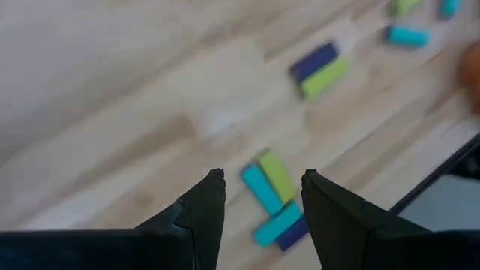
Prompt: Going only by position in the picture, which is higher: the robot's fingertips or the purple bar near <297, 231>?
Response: the robot's fingertips

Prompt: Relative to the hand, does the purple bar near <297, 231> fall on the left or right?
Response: right

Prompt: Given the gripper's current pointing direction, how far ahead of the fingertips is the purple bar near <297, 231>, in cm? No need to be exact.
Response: 19cm

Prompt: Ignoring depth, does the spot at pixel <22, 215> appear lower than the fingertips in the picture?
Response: yes

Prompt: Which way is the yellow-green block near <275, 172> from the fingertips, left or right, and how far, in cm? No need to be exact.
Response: right by 3cm

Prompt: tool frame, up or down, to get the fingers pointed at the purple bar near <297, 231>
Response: down

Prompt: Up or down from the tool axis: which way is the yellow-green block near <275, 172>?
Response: down

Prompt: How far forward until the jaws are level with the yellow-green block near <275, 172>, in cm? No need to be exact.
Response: 20cm

